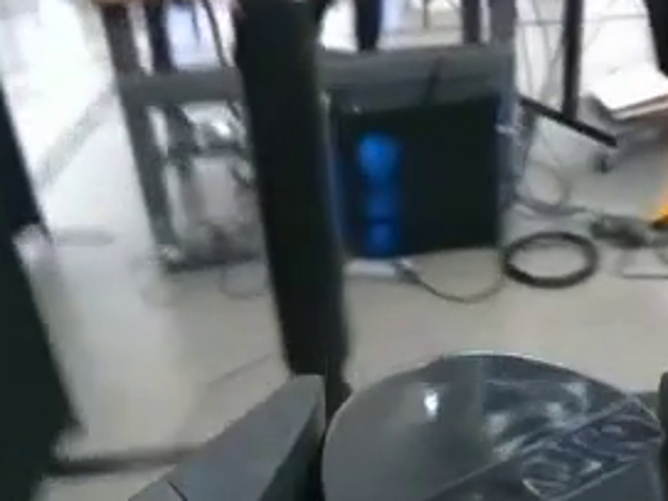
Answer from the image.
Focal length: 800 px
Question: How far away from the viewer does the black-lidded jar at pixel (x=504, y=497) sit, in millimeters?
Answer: 84 millimeters from the camera.

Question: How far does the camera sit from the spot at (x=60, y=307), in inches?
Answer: About 92.5 inches.

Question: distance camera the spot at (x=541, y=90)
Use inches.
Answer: Approximately 124.6 inches.

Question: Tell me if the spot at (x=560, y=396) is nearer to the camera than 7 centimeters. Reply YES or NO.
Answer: NO.

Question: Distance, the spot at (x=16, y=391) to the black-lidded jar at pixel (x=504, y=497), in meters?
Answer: Approximately 1.624 meters.

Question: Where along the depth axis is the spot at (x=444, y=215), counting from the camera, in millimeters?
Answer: About 2361 millimeters from the camera.

